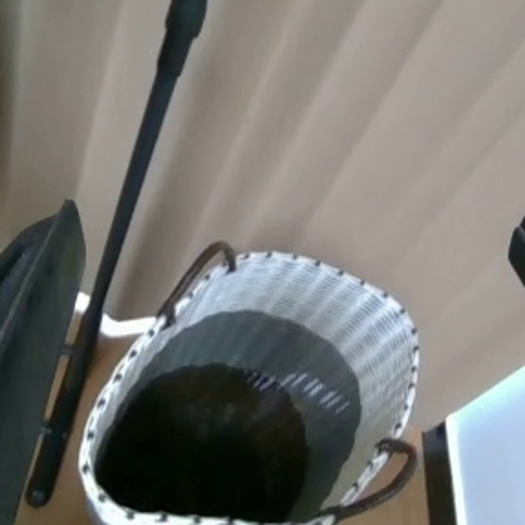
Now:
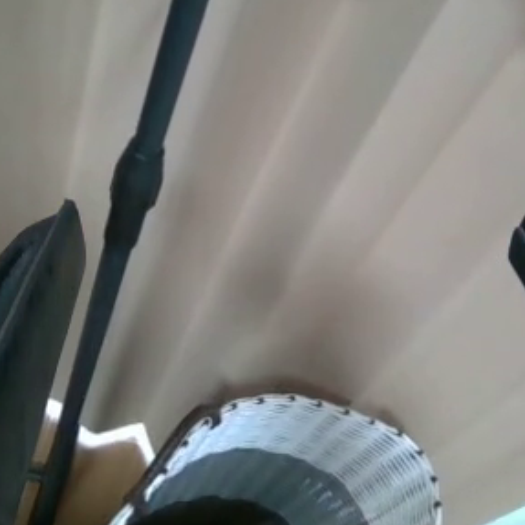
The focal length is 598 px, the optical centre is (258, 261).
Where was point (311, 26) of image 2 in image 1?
out of view
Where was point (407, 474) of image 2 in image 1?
[391, 331]
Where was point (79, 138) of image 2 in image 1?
[118, 15]
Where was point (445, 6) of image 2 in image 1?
out of view
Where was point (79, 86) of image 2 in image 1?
out of view
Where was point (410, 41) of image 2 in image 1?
out of view
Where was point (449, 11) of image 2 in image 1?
out of view
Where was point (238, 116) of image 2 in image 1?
out of view
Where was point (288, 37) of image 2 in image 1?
out of view
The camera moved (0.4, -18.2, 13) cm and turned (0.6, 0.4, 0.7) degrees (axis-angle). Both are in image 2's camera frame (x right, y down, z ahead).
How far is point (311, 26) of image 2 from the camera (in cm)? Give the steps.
Match in image 1: out of view, so can't triangulate
Depth by eye ≈ 55.1 cm
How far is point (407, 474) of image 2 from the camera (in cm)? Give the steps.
Match in image 1: (391, 331)
Lens distortion: small
Corrected for the turn = (391, 331) rotated by (-0.6, -0.4, -0.7) degrees = (388, 336)
Parallax in y = 336 − 474 = -138 px
Pixels from centre = 336 − 261 = 75 px
Depth = (focal length × move down − pixels from centre × move ahead) ÷ parallax = (598 × (-18.2) − 75 × 13) ÷ (-138) = (-10883.6 − 975) ÷ (-138) = -11858.6 ÷ (-138) = 85.9 cm
